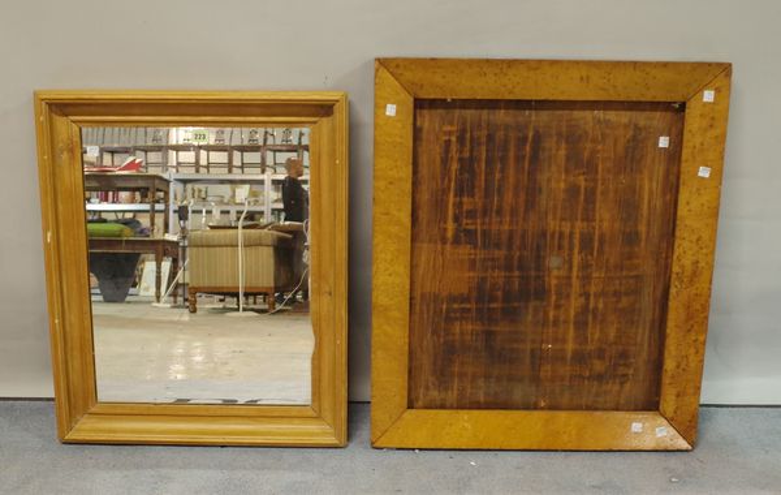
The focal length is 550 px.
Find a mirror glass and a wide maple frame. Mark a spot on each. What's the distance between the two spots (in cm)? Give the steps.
Mirror glass: at (199, 265), depth ≈ 109.2 cm
Wide maple frame: at (684, 266), depth ≈ 103.2 cm
Gap across the image ≈ 93.5 cm
Depth gap = 109.2 - 103.2 = 6.0 cm
Total distance = √(gap across the image² + depth gap²) = √(93.5² + 6.0²) = 93.7 cm
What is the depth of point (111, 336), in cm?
109.7
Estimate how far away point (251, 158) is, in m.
1.06
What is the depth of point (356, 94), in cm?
110.2
